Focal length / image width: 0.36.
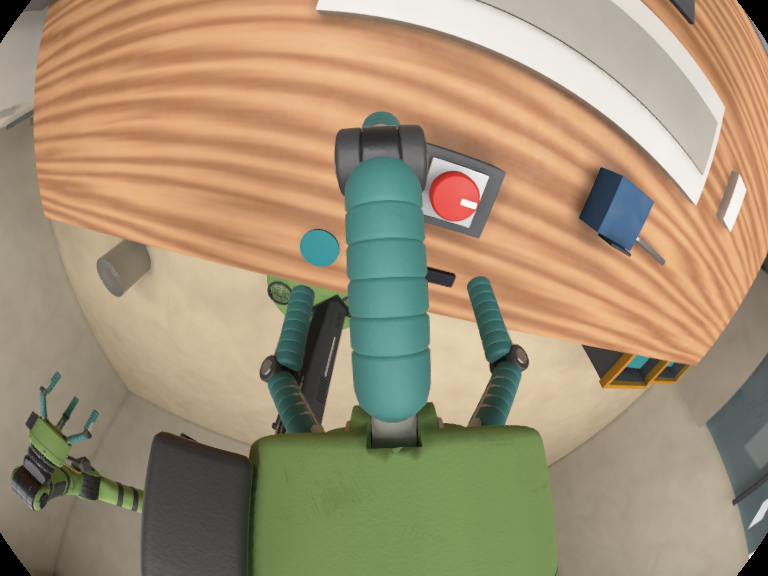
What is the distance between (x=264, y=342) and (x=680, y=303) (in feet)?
7.282

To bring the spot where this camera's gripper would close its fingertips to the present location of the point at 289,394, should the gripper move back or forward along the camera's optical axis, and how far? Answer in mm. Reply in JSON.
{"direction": "back", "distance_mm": 27}

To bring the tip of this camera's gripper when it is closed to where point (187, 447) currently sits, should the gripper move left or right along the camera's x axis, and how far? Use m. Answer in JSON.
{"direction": "left", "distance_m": 0.039}

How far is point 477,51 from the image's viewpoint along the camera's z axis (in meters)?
0.251

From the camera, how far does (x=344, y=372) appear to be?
6.396 ft

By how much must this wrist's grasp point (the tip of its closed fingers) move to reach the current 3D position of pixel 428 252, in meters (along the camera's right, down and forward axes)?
(0.069, -0.036, 0.298)

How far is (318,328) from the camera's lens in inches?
43.77

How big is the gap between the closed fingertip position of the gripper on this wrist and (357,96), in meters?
0.290

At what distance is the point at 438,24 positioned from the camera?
8.68 inches

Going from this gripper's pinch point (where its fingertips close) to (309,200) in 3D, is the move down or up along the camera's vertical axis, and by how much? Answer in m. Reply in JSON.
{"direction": "up", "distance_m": 0.112}

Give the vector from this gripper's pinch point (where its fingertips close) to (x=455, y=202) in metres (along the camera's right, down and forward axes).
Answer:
(0.080, -0.079, 0.168)

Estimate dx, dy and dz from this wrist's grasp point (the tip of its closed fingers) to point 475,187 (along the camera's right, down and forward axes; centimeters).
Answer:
(10.3, -9.6, 15.8)

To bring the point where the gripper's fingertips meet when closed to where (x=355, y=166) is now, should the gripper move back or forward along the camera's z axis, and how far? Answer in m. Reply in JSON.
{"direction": "back", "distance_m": 0.088}

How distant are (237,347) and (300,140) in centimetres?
196.8

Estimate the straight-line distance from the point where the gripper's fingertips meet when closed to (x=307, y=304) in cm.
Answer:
5.3

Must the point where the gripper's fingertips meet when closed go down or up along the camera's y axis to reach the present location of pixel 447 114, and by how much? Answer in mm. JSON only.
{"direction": "up", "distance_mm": 211}

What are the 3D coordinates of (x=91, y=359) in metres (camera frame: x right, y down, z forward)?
(-3.914, 0.957, 2.065)

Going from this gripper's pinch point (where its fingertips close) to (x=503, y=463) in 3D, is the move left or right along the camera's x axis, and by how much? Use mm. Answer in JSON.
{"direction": "right", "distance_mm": 18}

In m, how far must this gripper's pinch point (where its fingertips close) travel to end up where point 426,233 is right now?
0.294

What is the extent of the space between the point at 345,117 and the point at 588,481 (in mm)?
4888
